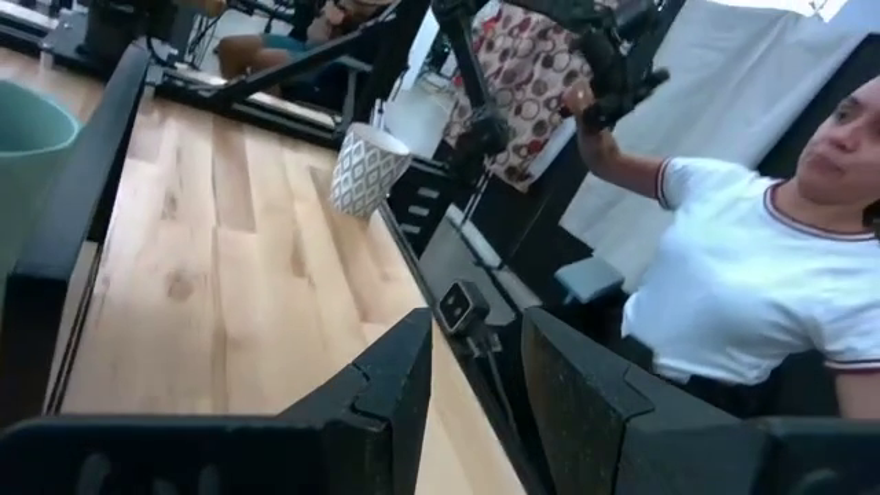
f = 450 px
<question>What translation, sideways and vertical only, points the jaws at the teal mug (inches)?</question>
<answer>Left by 8.4 inches, up by 1.5 inches</answer>
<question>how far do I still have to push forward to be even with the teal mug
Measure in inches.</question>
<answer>5.2 inches</answer>
